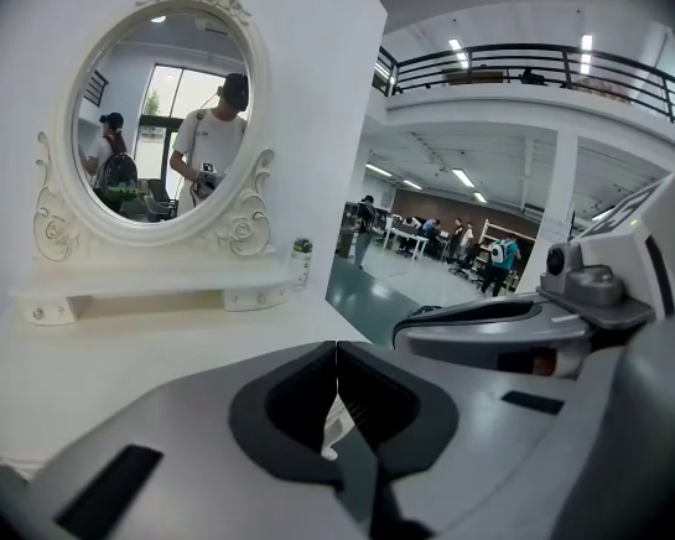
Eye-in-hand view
Which of the surface at column 462, row 156 and the small bottle at column 301, row 261 is at the greater distance from the camera?
a: the small bottle at column 301, row 261 b: the surface at column 462, row 156
Answer: b
please estimate depth for the surface at column 313, row 255
a: 68 centimeters b: 36 centimeters
Answer: a
How far does the surface at column 411, row 148 lie from the point of view of this shot?
a: 207 centimeters b: 87 centimeters c: 317 centimeters d: 134 centimeters
Answer: c
the depth at the surface at column 399, row 99?
a: 197 centimeters b: 63 centimeters c: 112 centimeters d: 349 centimeters
Answer: a
Let me check the distance from the surface at column 427, row 197 to the small bottle at column 301, row 261.
a: 1072 centimeters b: 536 centimeters c: 268 centimeters
Answer: b
